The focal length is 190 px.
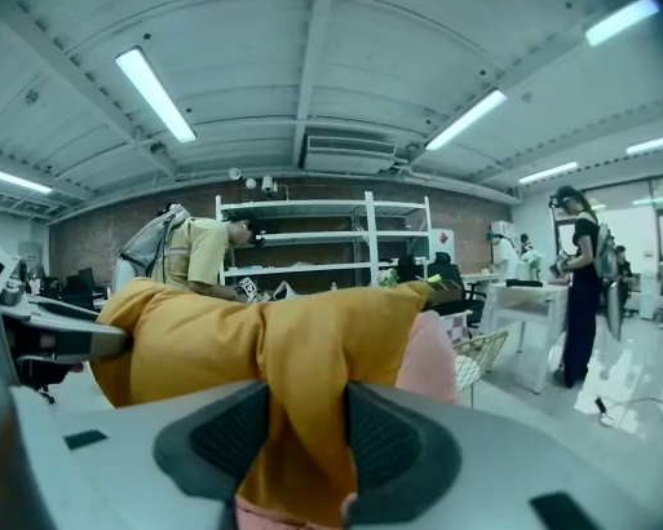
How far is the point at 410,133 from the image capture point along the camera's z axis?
7.262 feet

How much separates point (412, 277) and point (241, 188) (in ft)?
8.646

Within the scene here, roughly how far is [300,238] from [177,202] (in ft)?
6.691

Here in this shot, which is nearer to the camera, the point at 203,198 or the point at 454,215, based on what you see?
the point at 203,198

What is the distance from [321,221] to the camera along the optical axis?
2.870 meters

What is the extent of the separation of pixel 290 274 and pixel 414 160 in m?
2.600

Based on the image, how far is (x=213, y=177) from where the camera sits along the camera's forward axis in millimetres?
2428

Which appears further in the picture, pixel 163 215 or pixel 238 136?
pixel 238 136

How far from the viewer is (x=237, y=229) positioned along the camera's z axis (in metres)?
1.067

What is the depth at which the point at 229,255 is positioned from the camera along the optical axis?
2414 mm

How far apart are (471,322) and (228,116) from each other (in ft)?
10.842

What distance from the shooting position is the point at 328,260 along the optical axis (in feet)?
9.394

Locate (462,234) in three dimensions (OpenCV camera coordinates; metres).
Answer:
(2.647, -0.634, 3.624)

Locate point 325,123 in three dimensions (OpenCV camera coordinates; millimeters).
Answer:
(-41, -1571, 1923)

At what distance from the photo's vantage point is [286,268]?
2.238m

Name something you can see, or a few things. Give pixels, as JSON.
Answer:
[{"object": "pillow", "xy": [231, 334]}]

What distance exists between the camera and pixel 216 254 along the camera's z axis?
845mm

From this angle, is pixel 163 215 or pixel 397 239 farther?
pixel 397 239
